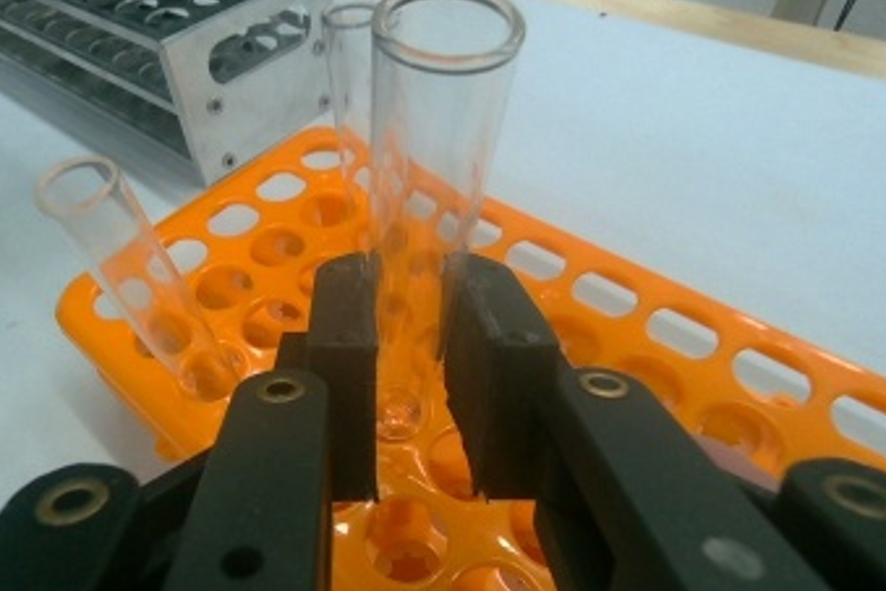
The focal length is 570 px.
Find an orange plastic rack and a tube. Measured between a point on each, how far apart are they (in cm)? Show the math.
Orange plastic rack: at (440, 560), depth ≈ 12.0 cm
Tube: at (84, 197), depth ≈ 10.0 cm
Gap in the image plane ≈ 9.8 cm
Depth gap = 12.0 − 10.0 = 2.0 cm
Distance = √(gap in the image plane² + depth gap²) = √(9.8² + 2.0²) = 10.0 cm
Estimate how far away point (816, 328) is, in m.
0.207
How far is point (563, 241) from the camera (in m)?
0.175
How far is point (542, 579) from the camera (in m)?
0.114
